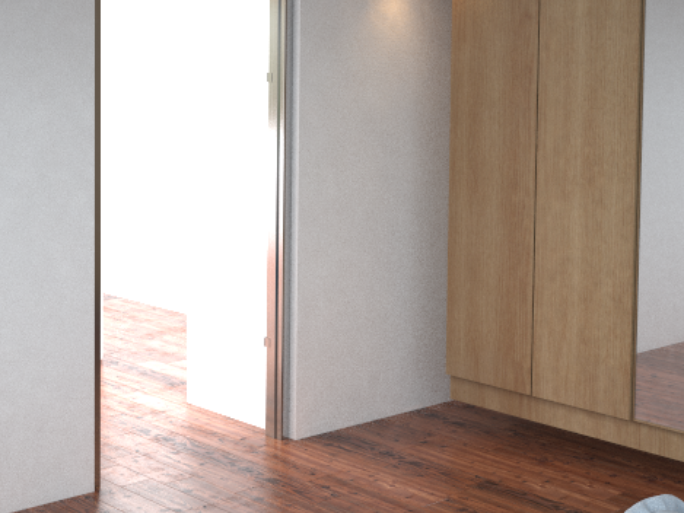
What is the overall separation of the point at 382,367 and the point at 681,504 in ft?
7.26

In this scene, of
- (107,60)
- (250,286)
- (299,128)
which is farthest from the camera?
(107,60)

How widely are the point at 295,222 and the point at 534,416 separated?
119 cm

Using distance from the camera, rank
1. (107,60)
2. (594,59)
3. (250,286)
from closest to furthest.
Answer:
(594,59), (250,286), (107,60)

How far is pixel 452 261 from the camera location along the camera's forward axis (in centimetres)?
524

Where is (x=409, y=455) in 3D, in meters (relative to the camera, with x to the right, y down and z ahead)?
(0.25, 0.76, 5.00)

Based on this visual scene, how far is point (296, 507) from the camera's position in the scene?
4.40m

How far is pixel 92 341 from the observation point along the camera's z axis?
4.42 meters

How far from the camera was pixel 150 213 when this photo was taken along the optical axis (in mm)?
7767

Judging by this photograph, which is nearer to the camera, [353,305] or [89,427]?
[89,427]

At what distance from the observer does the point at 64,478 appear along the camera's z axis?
4417mm

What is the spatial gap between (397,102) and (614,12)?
110 centimetres

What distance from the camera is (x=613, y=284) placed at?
4.69 m

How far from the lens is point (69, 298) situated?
4.33 metres

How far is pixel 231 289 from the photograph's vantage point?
5376mm

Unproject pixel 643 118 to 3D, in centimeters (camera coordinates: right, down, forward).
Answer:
(107, -49, 454)

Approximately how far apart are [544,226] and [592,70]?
0.63 m

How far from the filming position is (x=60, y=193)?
4253 mm

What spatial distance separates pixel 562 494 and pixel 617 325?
2.08ft

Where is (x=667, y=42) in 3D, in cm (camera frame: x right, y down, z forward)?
(113, -75, 444)

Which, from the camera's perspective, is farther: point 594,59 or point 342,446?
point 342,446

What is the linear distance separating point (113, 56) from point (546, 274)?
13.0 ft

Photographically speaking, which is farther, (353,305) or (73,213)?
(353,305)
